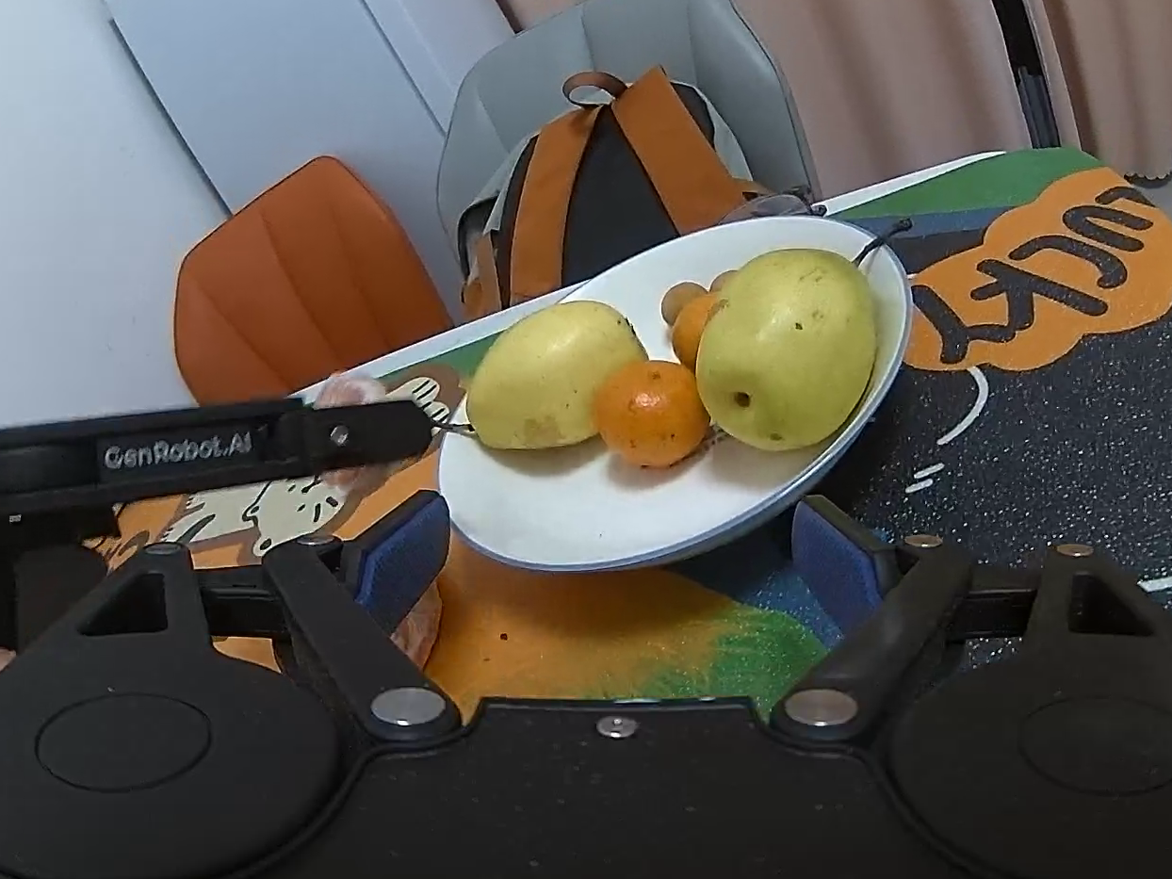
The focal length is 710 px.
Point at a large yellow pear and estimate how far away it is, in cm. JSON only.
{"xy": [787, 345], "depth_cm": 21.8}
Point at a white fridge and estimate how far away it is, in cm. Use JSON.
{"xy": [311, 8], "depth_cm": 97.0}
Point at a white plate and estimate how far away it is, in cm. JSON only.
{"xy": [557, 511], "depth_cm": 26.8}
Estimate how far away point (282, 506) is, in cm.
43.2
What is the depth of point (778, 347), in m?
0.218
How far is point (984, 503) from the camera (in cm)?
19.7
